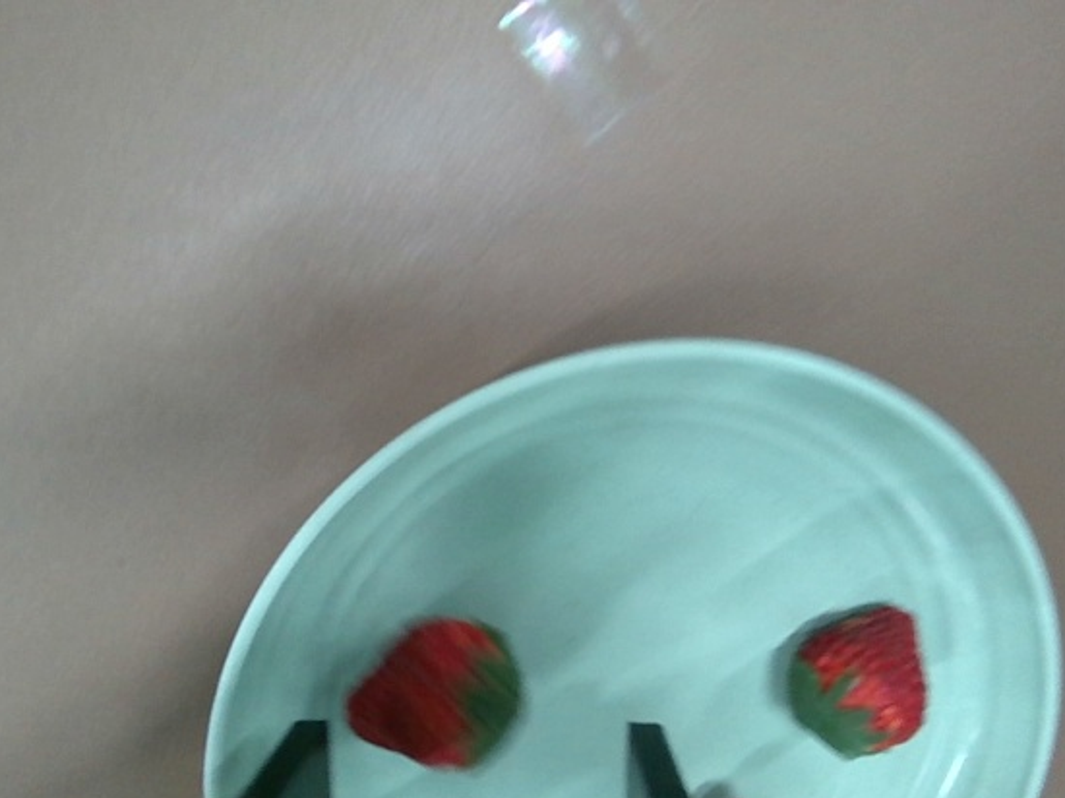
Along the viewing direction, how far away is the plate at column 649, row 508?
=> That's 177 mm.
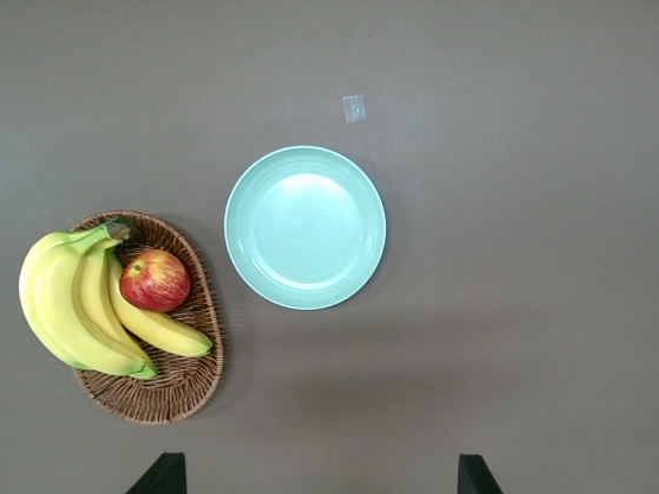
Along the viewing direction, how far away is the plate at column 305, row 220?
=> That's 577 mm.
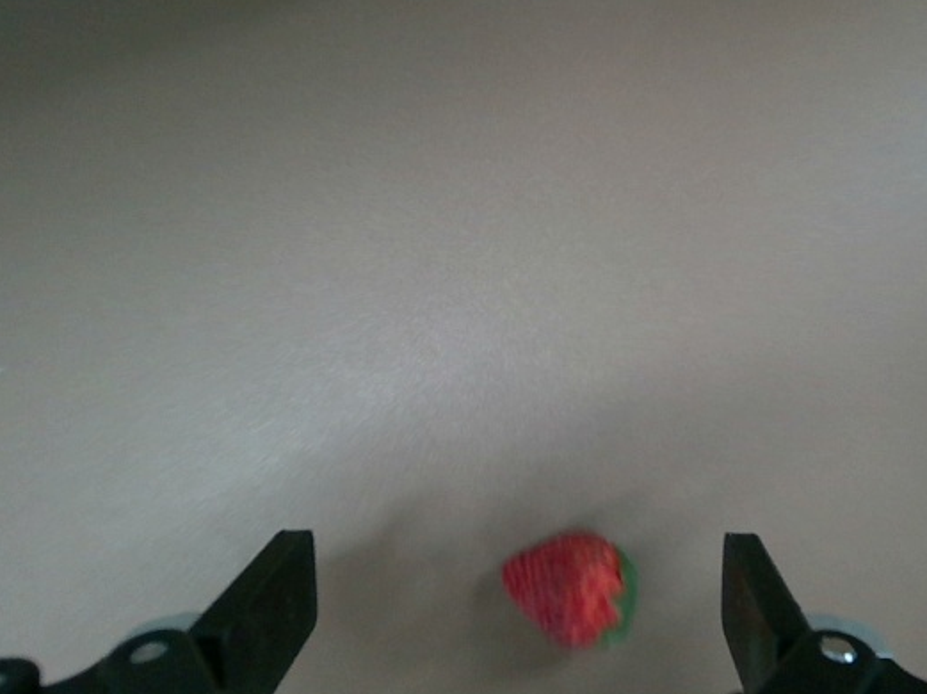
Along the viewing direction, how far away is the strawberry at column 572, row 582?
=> That's 203 mm.
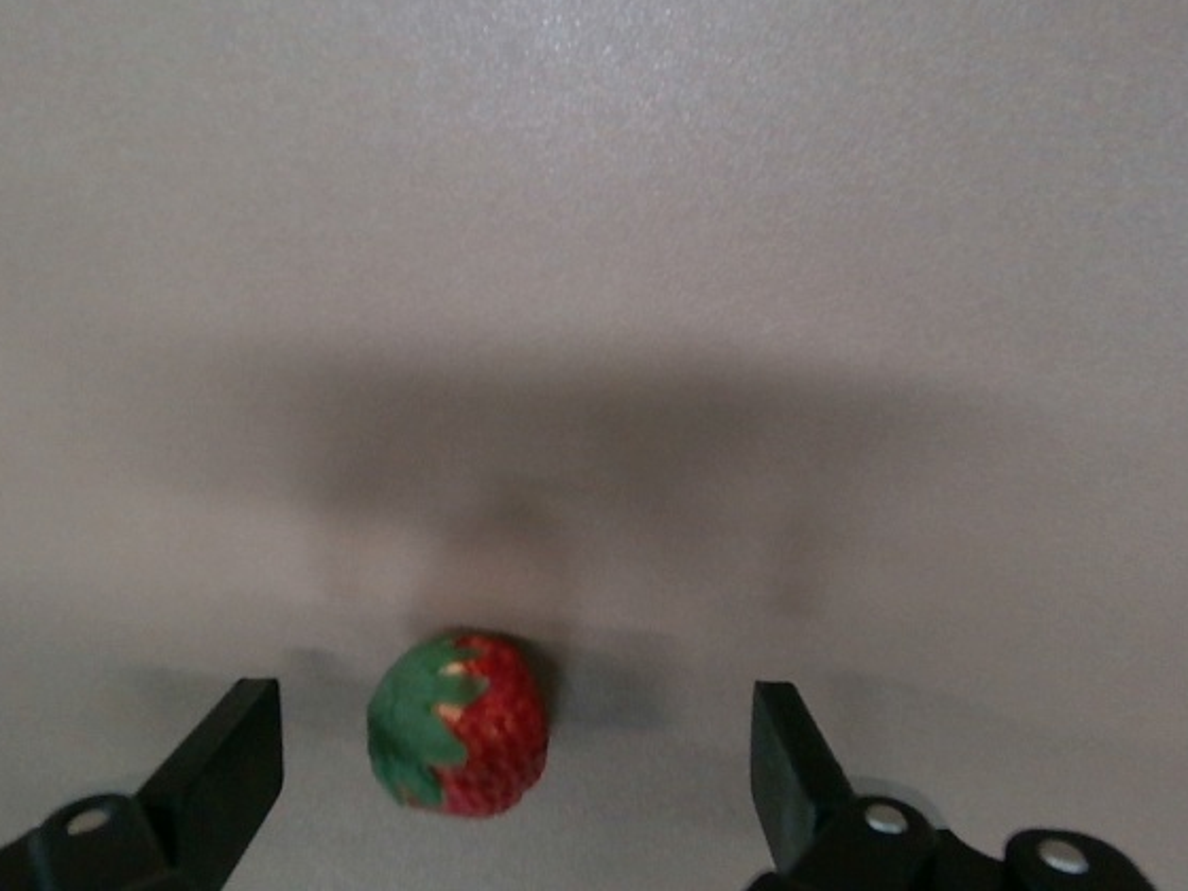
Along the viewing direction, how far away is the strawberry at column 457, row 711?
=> That's 140 mm.
